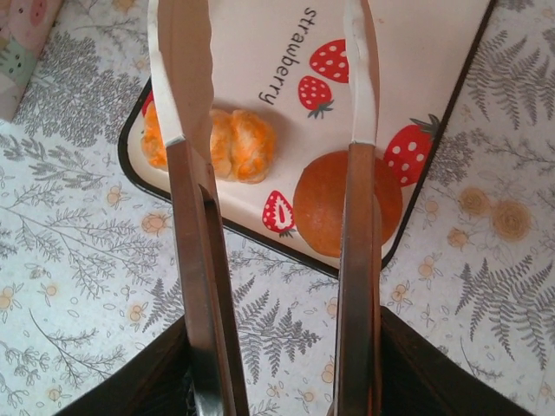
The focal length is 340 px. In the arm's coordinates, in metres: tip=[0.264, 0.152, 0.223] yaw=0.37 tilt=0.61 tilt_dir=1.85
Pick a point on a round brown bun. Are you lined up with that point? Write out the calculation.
Round brown bun: at (318, 199)
Where the gripper would land if lowered vertically: (270, 279)
Gap right in the picture ≈ 0.039 m
Gap up in the picture ≈ 0.064 m
Picture right, in the arm's axes = (cos(yaw), sin(yaw)) = (cos(0.37), sin(0.37)) = (0.932, 0.362)
Picture up, in the arm's axes = (-sin(yaw), cos(yaw)) = (-0.362, 0.932)
Move = gap right × picture right + gap up × picture up = 0.039 × (0.932, 0.362) + 0.064 × (-0.362, 0.932) = (0.013, 0.074) m
Goal = tip + move = (0.264, 0.152) + (0.013, 0.074) = (0.277, 0.226) m
Length of the move = √(0.013² + 0.074²) = 0.075 m
Lined up (within 0.02 m)? 0.075 ≥ 0.02, so no
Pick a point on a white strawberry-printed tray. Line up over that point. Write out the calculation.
White strawberry-printed tray: at (282, 65)
Where the gripper would land if lowered vertically: (270, 279)
Gap right in the picture ≈ 0.015 m
Gap up in the picture ≈ 0.204 m
Picture right, in the arm's axes = (cos(yaw), sin(yaw)) = (cos(0.37), sin(0.37)) = (0.932, 0.362)
Picture up, in the arm's axes = (-sin(yaw), cos(yaw)) = (-0.362, 0.932)
Move = gap right × picture right + gap up × picture up = 0.015 × (0.932, 0.362) + 0.204 × (-0.362, 0.932) = (-0.060, 0.196) m
Goal = tip + move = (0.264, 0.152) + (-0.060, 0.196) = (0.204, 0.348) m
Length of the move = √((-0.060)² + 0.196²) = 0.205 m
Lined up before moving (within 0.02 m)? 0.205 ≥ 0.02, so no
